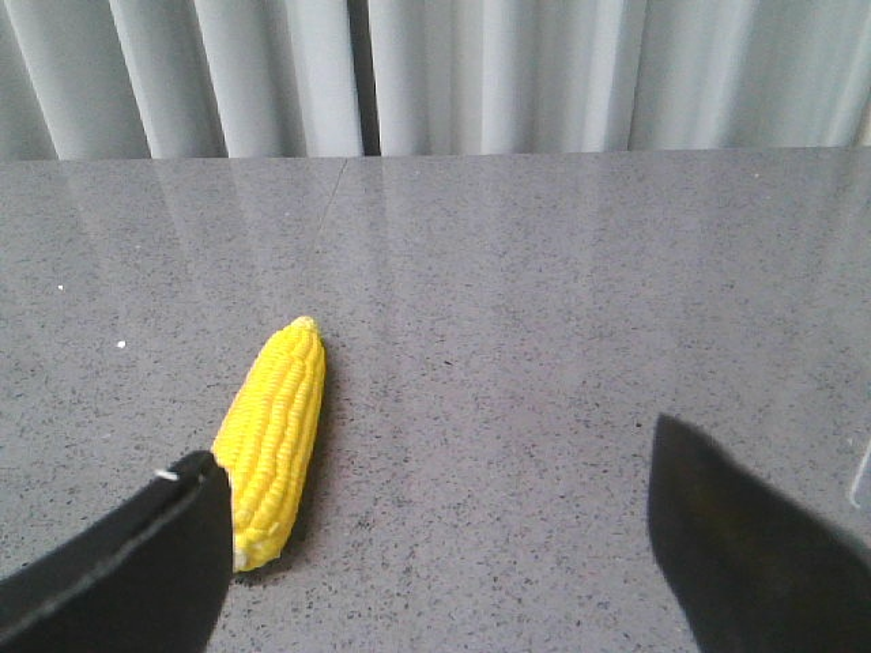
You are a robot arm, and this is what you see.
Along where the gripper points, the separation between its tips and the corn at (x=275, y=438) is 7.5 inches.
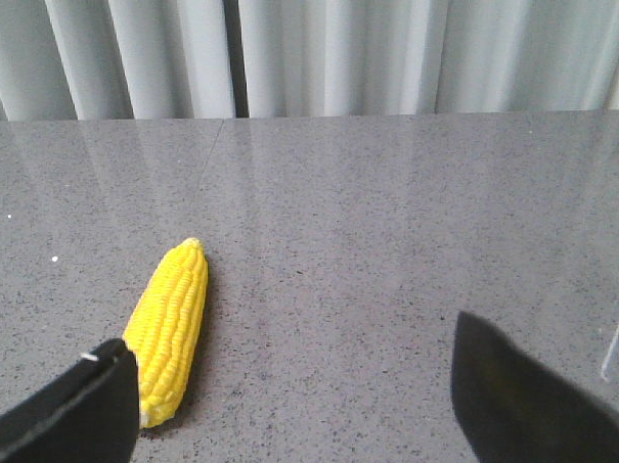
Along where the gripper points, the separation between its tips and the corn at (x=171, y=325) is 7.7 inches.
